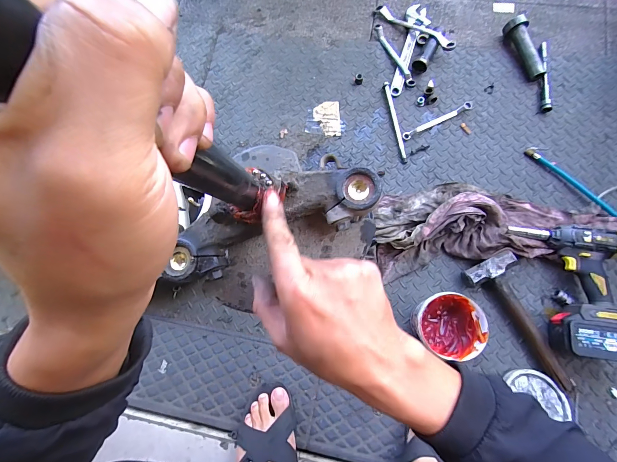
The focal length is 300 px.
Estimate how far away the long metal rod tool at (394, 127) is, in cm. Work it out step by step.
Opposite edges: (385, 81), (404, 163)
Actual span across the line of sight ~ 21.8 cm
Span in pixels = sqrt((404 - 385)**2 + (163 - 81)**2) = 84 px
Depth = focal length * actual span / span in pixels = 300 * 21.8 / 84 = 77.9 cm
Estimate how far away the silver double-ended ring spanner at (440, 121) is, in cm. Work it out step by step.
Opposite edges: (402, 138), (472, 103)
Actual span across the line of sight ~ 20.0 cm
Span in pixels = sqrt((472 - 402)**2 + (138 - 103)**2) = 78 px
Depth = focal length * actual span / span in pixels = 300 * 20.0 / 78 = 76.9 cm
